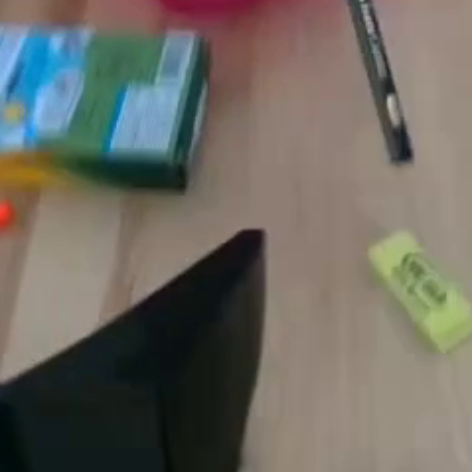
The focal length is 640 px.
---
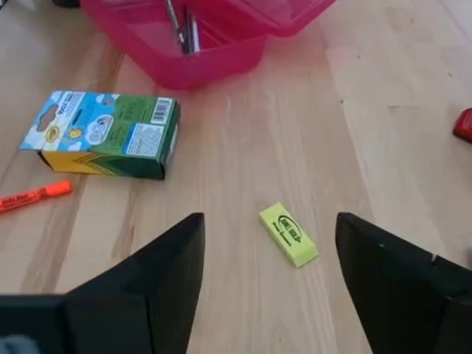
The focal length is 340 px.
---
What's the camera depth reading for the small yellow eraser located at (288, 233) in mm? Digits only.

250

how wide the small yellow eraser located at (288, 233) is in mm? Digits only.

21

